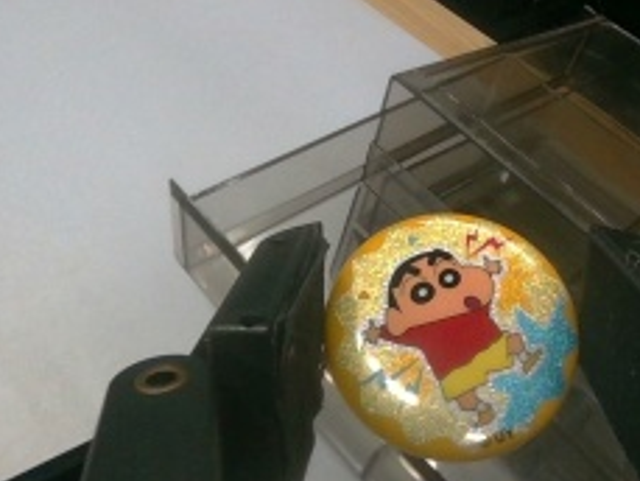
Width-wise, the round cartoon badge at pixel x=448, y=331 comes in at 4cm.
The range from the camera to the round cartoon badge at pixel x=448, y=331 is 9cm.
